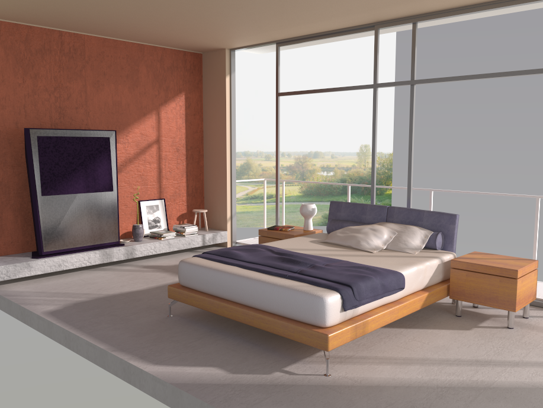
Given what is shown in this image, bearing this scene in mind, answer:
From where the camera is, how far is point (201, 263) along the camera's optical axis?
490cm

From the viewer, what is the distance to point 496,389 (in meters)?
3.57

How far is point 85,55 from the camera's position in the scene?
23.7 feet

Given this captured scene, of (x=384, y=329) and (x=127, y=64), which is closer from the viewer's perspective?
(x=384, y=329)

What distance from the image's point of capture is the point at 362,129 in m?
25.9

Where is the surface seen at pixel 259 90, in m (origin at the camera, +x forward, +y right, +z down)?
(25.06, -0.59, -5.40)

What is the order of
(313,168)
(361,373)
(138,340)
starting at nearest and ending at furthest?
(361,373), (138,340), (313,168)

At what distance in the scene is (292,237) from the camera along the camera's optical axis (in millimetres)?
6462

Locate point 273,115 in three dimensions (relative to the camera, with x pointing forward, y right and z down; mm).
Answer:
(25269, 118, -4258)

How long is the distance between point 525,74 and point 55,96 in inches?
223

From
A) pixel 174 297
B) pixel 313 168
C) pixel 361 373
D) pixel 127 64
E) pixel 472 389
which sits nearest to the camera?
pixel 472 389

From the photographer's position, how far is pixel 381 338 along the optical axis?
4.52 meters

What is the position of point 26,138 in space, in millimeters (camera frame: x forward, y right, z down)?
(6383, -2954, -789)

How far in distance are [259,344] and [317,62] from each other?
2242 centimetres

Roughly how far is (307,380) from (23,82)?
527cm

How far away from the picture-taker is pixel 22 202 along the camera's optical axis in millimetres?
6764

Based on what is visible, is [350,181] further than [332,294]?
Yes

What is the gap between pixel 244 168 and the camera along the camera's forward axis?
25391 mm

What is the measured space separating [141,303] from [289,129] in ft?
67.5

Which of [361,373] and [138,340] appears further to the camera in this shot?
[138,340]

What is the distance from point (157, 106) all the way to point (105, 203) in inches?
72.7

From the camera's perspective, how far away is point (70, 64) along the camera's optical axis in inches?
278

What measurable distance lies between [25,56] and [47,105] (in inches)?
25.6
